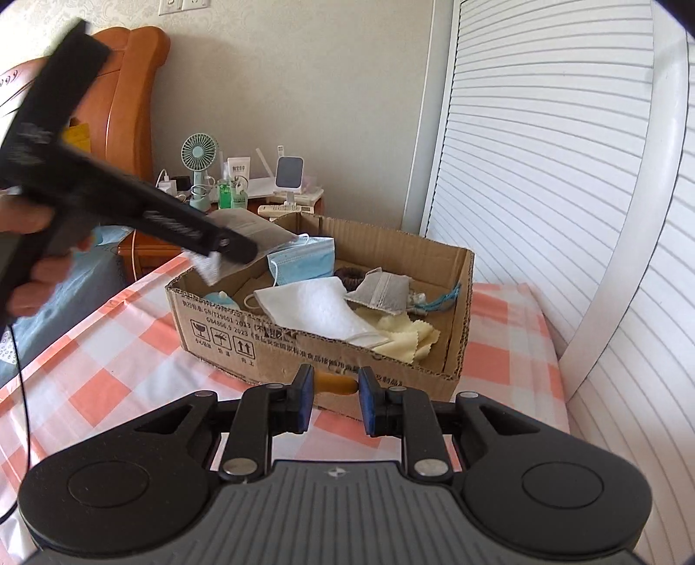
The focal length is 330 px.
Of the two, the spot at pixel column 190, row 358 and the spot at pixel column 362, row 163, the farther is the spot at pixel column 362, row 163.
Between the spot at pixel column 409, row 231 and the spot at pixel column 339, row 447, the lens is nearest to the spot at pixel column 339, row 447.
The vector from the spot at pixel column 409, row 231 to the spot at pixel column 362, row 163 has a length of 28 centimeters.
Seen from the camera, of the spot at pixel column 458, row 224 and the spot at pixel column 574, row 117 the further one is the spot at pixel column 458, row 224.
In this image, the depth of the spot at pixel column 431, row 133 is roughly 87 centimeters.
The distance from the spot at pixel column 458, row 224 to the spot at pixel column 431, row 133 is 33 centimeters.
